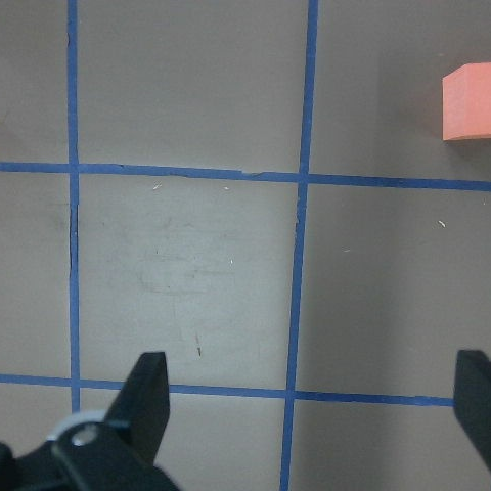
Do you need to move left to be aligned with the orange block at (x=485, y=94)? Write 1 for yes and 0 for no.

0

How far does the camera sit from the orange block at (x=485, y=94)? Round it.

0.42 m

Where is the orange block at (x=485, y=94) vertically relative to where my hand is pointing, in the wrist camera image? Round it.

up by 0.11 m

